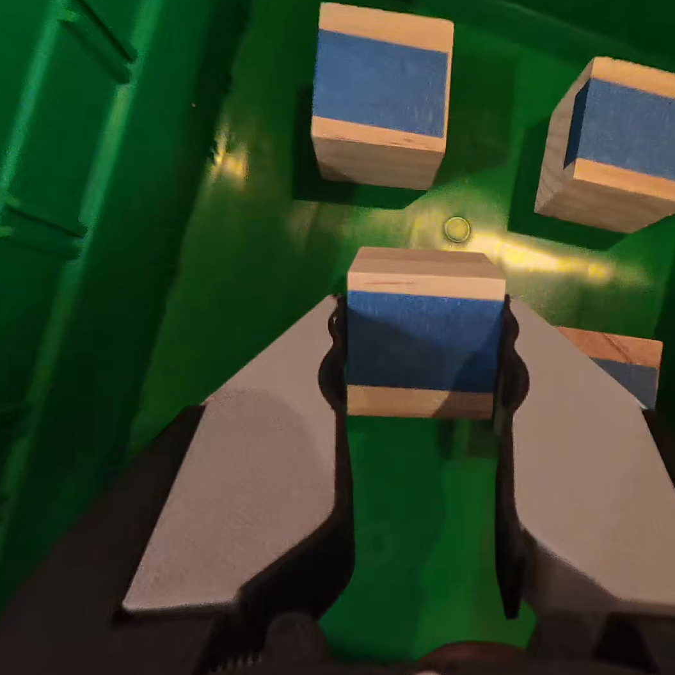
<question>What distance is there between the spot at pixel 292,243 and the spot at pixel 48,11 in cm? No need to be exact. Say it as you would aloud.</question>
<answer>Nine centimetres</answer>
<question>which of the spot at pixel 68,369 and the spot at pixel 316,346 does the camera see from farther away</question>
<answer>The spot at pixel 68,369</answer>
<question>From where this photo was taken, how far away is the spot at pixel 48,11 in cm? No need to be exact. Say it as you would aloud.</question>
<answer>Twelve centimetres</answer>
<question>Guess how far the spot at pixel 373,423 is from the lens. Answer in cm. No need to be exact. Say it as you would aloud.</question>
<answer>Nineteen centimetres</answer>
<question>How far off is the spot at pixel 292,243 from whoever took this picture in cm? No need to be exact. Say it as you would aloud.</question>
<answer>Nineteen centimetres</answer>
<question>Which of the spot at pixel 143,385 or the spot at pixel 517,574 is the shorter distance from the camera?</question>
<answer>The spot at pixel 517,574</answer>
